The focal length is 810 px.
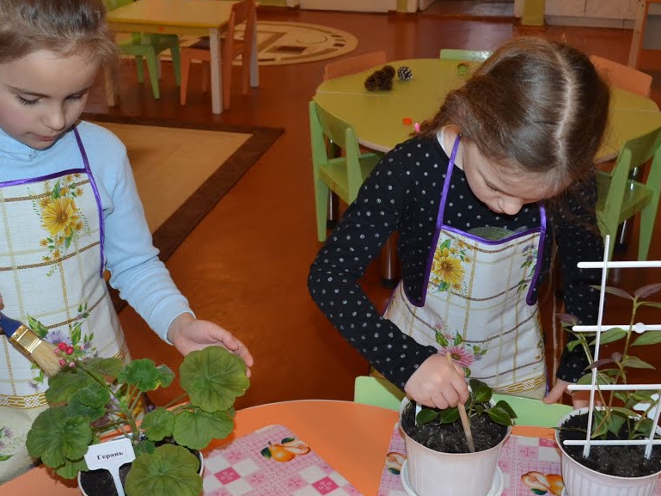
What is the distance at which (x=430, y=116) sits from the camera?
3.07 metres

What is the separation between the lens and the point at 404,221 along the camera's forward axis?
1499mm

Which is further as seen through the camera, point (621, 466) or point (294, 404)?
point (294, 404)

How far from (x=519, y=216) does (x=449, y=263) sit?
6.1 inches

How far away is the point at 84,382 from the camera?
915 mm

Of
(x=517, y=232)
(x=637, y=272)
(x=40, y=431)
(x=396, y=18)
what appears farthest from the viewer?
(x=396, y=18)

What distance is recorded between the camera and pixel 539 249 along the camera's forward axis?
1.53 meters

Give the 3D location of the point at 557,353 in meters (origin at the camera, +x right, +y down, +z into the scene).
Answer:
(0.73, 0.34, 2.58)

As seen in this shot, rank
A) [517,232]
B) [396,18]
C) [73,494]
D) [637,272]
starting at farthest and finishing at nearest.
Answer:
[396,18] → [637,272] → [517,232] → [73,494]

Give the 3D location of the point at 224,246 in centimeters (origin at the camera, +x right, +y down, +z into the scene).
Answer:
(-48, -1, 363)

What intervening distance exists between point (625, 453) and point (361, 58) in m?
2.85

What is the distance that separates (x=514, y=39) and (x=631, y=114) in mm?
2045

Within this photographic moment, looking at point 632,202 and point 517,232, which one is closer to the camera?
point 517,232

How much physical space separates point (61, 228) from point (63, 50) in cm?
32

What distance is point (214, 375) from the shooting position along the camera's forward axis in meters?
0.93

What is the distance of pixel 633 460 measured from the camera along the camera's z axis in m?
1.05

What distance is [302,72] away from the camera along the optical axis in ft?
21.1

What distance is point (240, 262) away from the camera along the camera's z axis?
3.48 metres

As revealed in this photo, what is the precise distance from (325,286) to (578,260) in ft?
1.65

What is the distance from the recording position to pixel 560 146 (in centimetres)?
117

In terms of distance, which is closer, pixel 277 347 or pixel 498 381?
pixel 498 381

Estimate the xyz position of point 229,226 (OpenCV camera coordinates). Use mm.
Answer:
(-478, -102, 3822)

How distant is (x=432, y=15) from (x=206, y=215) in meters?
5.22
